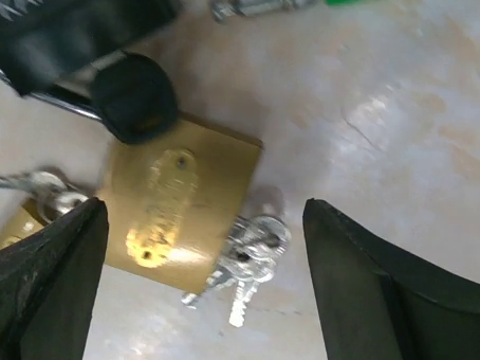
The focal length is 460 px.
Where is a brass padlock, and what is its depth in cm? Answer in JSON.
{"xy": [179, 193], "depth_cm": 14.9}
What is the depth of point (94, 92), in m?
0.134
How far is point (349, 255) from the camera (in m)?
0.101
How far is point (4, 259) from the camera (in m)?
0.092
